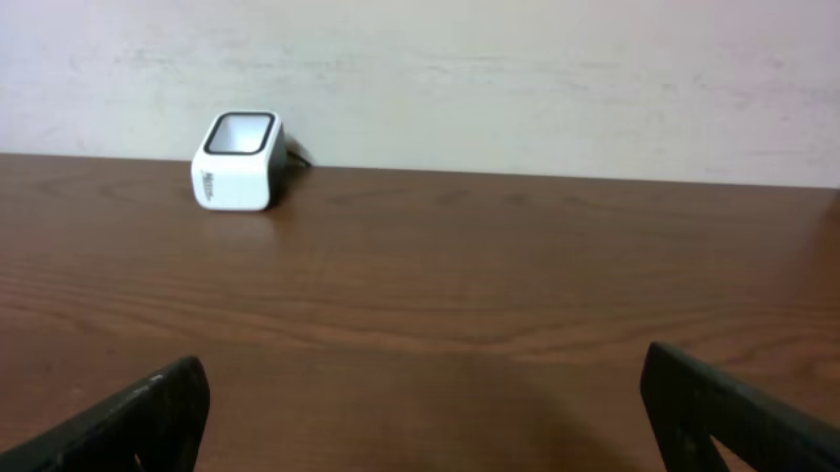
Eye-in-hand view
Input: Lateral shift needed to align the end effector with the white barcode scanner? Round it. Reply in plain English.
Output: Around 8 inches left.
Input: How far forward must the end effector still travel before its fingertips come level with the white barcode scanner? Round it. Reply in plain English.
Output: 16 inches from the fingertips.
